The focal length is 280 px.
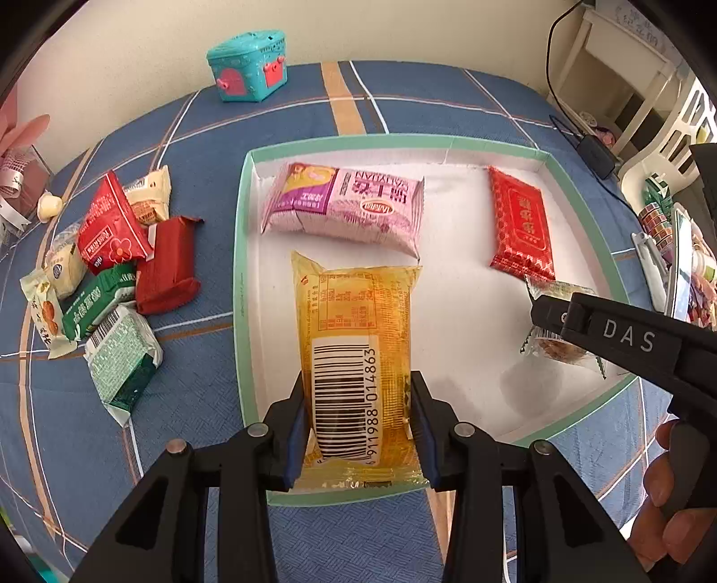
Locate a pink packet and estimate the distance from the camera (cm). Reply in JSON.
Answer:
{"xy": [345, 206], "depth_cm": 14.9}

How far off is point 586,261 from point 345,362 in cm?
24.7

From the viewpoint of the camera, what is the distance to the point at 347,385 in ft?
0.302

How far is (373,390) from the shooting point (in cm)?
9.3

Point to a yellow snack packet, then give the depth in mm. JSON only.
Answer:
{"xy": [353, 340], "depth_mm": 96}

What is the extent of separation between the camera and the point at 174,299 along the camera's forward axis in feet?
0.498

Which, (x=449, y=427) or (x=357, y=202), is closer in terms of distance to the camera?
(x=449, y=427)

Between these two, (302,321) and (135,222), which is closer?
(302,321)

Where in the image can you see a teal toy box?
(249,67)

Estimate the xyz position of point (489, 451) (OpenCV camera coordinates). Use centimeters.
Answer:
(3.7, 4.0, 6.4)

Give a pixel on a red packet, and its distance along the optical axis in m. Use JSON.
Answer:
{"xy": [520, 224], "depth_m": 0.181}

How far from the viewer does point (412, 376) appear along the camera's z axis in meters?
0.106

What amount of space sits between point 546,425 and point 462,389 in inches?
2.70

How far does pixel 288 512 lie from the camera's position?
4.93 inches

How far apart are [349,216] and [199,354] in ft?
0.414

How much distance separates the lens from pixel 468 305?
0.170 metres

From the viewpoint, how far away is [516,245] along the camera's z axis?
17.2 centimetres

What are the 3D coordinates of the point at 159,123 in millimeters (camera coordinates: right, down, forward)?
(-270, -252, 237)

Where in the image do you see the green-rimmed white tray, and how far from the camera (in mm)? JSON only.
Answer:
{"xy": [239, 287], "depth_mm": 141}

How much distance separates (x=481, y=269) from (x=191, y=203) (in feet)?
0.766

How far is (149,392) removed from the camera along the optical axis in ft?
0.467

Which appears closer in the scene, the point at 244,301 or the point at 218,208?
the point at 244,301
